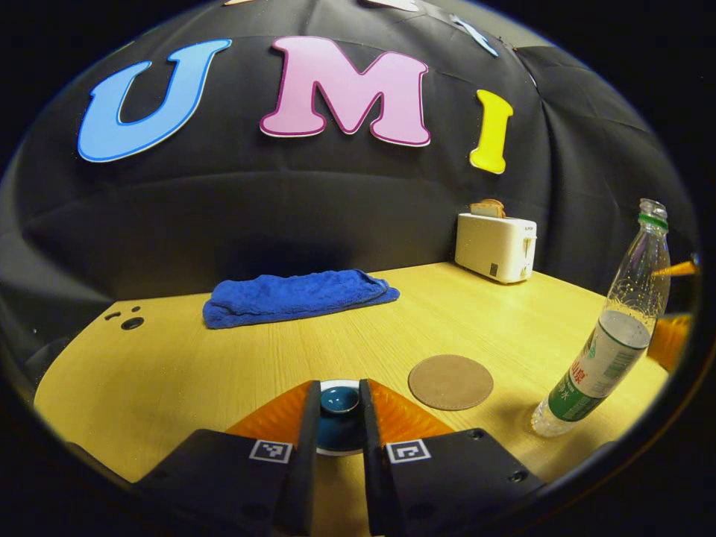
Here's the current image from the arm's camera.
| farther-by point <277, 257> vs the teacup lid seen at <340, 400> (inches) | 14.4 |
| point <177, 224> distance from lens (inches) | 14.2 |
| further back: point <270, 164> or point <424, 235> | point <424, 235> |
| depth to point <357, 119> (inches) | 15.5 |
